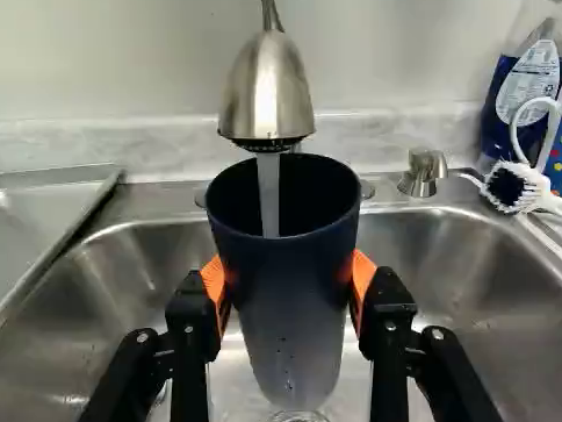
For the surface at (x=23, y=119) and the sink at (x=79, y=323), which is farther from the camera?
surface at (x=23, y=119)
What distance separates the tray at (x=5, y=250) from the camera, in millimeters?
348
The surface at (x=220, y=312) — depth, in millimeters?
139
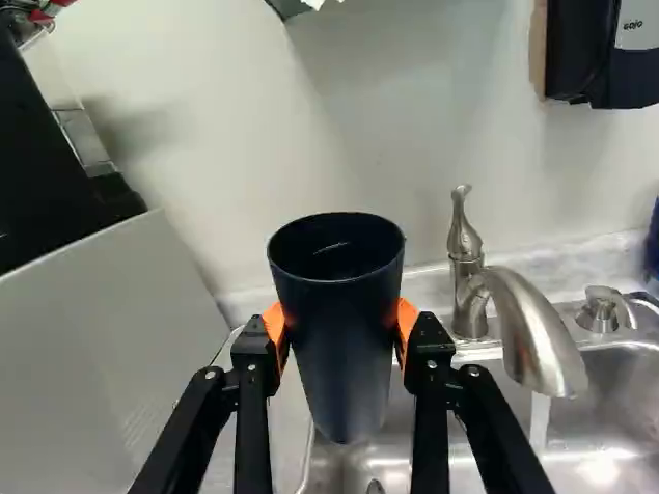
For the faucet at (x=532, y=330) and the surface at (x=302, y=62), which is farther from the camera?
surface at (x=302, y=62)
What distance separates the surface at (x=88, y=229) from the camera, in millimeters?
339
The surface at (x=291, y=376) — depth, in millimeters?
462
